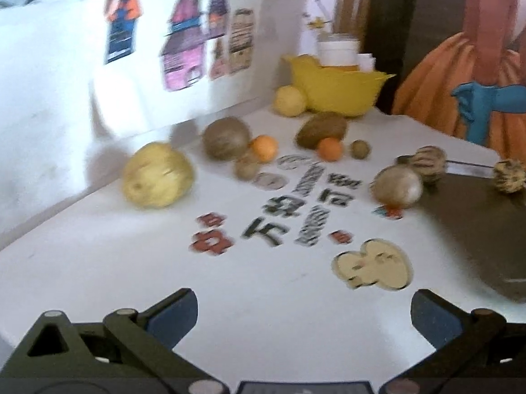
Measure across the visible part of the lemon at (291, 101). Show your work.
Physical size: about 5.8 cm
Endpoints: (275, 97), (306, 106)
Size in pixels = sqrt((306 - 275)^2 + (106 - 97)^2) = 32 px
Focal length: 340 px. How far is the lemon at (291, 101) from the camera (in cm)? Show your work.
Distance from the camera = focal length * physical size / size in pixels = 340 * 5.8 / 32 = 61.6 cm
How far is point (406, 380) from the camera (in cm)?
6.2
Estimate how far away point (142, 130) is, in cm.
29.0
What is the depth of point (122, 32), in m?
0.245
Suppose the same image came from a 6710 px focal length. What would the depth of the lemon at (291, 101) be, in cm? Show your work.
Distance from the camera = focal length * physical size / size in pixels = 6710 * 5.8 / 32 = 1216.2 cm
